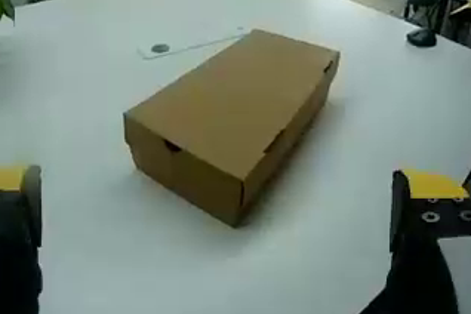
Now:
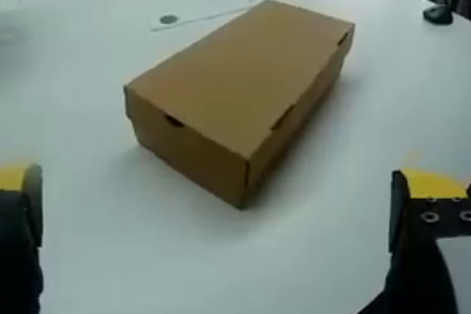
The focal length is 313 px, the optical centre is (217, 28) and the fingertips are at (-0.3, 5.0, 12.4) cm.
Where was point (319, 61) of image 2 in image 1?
[306, 88]
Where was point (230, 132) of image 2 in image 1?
[225, 155]
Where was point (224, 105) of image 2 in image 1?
[219, 131]
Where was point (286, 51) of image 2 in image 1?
[275, 79]
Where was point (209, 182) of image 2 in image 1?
[205, 203]
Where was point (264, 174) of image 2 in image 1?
[257, 193]
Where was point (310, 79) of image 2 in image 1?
[298, 105]
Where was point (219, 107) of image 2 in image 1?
[215, 133]
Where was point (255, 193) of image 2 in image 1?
[249, 212]
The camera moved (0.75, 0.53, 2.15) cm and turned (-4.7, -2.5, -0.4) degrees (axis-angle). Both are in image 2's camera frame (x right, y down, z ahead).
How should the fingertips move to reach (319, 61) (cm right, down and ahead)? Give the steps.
Same point in image 1: (306, 88)
Lens distortion: small
With the camera's turn undone = (306, 88) rotated by (4.7, 2.5, 0.4) degrees = (319, 63)
Parallax in y = 63 - 61 = 2 px, too small to triangulate
Depth by eye ≈ 35.1 cm
Right of the camera ≈ 11.9 cm
Down from the camera ≈ 3.9 cm
Offset = (right, down, depth) - fingertips = (11.9, 3.9, 35.1) - (-0.3, 5.0, 12.4) = (12.2, -1.1, 22.7) cm
Between the fingers? no
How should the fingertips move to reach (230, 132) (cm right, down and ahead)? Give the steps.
Same point in image 1: (225, 155)
Lens distortion: small
With the camera's turn undone = (225, 155) rotated by (4.7, 2.5, 0.4) degrees = (237, 126)
Parallax in x = 237 - 230 = 7 px, too small to triangulate
Depth by eye ≈ 25.7 cm
Right of the camera ≈ 1.1 cm
Down from the camera ≈ 8.9 cm
Offset = (right, down, depth) - fingertips = (1.1, 8.9, 25.7) - (-0.3, 5.0, 12.4) = (1.4, 3.9, 13.3) cm
Between the fingers? no
